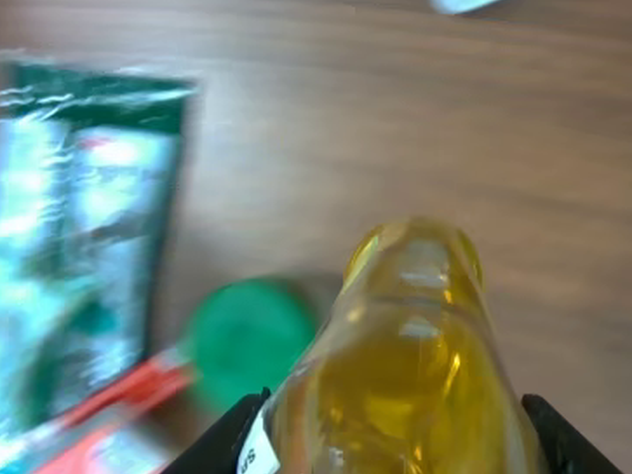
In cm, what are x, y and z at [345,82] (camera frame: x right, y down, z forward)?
(1.9, -9.5, 34.7)

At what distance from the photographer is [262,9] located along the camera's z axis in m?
0.366

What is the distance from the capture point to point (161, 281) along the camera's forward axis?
1.277 ft

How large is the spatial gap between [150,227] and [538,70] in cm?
25.9

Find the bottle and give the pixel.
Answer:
(399, 340)

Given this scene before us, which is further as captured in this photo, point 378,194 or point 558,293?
point 378,194

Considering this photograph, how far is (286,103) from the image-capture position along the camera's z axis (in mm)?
360

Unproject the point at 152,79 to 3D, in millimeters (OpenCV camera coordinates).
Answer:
(-107, -105, 387)

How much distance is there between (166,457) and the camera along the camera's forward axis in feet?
1.215

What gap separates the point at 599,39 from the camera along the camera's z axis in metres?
0.295

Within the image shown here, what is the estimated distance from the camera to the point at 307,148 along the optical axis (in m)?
0.355

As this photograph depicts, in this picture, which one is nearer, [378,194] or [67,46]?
[378,194]

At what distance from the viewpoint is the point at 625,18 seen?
0.291 m

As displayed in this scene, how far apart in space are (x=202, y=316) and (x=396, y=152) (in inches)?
5.71

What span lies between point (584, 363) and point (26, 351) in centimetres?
32.7

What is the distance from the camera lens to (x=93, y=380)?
391mm

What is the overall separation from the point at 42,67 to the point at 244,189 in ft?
0.564

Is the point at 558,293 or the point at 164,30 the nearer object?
the point at 558,293
